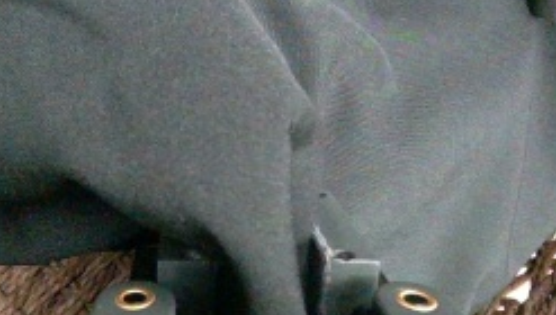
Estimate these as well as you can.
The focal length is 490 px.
Which of the cloth seen at (176, 66) and the spot at pixel (512, 167) is at the front, depth-wise?
cloth seen at (176, 66)
the depth at the spot at pixel (464, 210) (millimeters)? Number only.
149
How far away does the spot at pixel (262, 73) sit from the point where this was shot (millimeters)? Number only.
80
